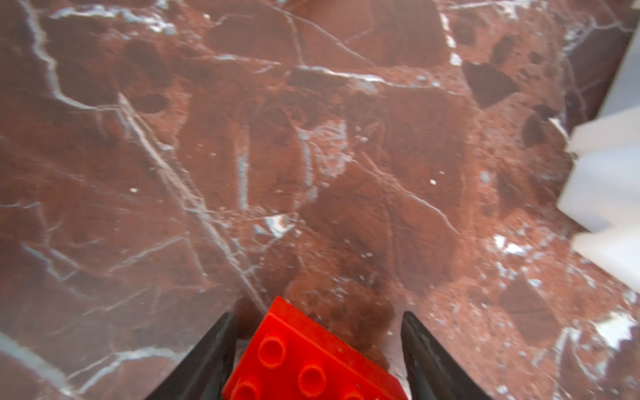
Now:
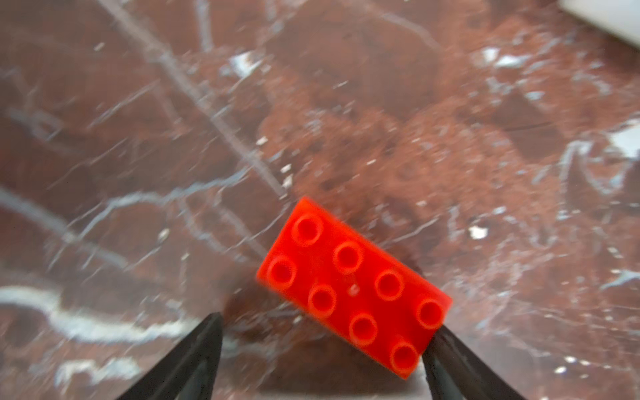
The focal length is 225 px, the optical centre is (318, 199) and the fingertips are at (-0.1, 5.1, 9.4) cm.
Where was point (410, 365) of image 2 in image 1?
out of view
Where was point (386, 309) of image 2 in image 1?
out of view
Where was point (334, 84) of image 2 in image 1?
[361, 253]
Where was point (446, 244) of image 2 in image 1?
out of view
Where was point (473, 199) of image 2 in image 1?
[480, 376]
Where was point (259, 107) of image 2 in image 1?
[288, 269]
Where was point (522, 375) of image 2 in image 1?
out of view
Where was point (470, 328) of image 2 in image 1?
out of view
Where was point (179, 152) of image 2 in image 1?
[202, 307]
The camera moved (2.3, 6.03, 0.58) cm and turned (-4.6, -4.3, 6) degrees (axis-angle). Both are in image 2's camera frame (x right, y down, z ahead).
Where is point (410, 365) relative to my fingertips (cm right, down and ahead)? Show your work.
Same point in image 1: out of view, so can't triangulate
Estimated depth: about 7.6 cm
Right of the camera: about 3.1 cm
Down from the camera: about 5.3 cm
From the fingertips = (right, down, depth) - fingertips = (3.1, 5.3, 7.6) - (-0.1, 5.1, 9.4) = (3.2, 0.2, -1.8) cm
If I closed now, would that point be between the fingertips? maybe
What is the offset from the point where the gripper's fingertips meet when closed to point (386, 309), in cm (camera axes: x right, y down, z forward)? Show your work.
Same point in image 1: out of view, so can't triangulate
Estimated depth: about 7.7 cm
Right of the camera: about 2.3 cm
Down from the camera: about 3.5 cm
From the fingertips = (right, down, depth) - fingertips = (2.3, 3.5, 7.7) - (-0.1, 5.1, 9.4) = (2.4, -1.6, -1.7) cm
If I closed now, would that point be between the fingertips? no
